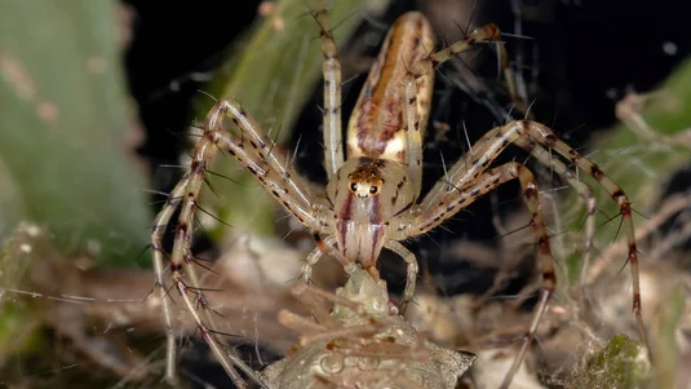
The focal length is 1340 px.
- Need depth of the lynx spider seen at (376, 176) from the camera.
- ~1.5 inches
